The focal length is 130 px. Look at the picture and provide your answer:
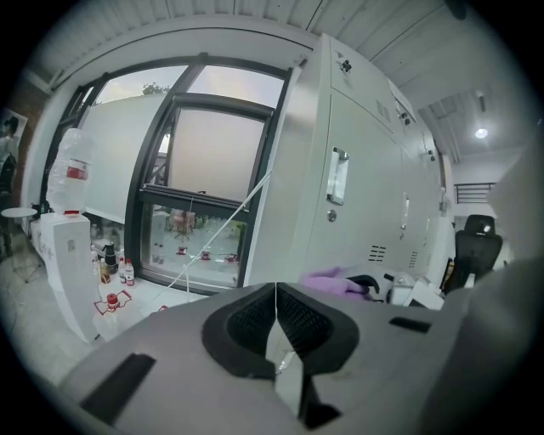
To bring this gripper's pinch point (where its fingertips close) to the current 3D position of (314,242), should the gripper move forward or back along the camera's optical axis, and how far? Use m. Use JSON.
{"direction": "forward", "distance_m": 0.104}

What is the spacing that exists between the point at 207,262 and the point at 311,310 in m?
1.519

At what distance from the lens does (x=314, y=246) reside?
214 mm

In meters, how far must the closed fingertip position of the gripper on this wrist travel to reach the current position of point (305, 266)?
0.117

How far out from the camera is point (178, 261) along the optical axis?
1121 millimetres

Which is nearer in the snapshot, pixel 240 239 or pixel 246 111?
pixel 246 111

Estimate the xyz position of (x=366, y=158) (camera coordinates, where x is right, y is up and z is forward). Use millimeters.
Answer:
(209, 135, 236)

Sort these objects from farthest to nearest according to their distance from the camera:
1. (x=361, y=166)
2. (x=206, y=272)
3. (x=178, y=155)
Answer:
(x=206, y=272), (x=178, y=155), (x=361, y=166)

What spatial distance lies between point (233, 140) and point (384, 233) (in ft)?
3.686

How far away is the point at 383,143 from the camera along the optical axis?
25.3 centimetres

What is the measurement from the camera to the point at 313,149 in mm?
203

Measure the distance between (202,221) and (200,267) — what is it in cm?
51.8

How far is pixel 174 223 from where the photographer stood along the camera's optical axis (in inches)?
42.18

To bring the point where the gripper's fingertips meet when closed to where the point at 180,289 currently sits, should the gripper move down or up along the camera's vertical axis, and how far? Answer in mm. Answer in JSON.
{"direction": "down", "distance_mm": 503}

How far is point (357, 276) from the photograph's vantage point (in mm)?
170

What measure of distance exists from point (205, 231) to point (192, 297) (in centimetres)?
61.5

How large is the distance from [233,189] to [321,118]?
930 mm

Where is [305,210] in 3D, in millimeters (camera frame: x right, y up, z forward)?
(52, 13, 206)

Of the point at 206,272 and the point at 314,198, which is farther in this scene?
the point at 206,272

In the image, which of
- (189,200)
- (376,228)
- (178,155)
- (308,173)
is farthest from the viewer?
(178,155)

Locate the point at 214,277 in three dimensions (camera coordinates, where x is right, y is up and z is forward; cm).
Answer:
(-56.6, -57.1, 110.4)

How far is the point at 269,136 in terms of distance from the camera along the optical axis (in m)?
0.857

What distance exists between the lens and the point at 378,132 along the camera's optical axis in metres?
0.247

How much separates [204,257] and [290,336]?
59.40 inches

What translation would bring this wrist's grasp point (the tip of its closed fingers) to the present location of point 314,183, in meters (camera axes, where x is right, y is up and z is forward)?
(0.062, 0.113, 0.097)

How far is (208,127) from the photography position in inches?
34.19

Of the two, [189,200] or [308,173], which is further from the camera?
[189,200]
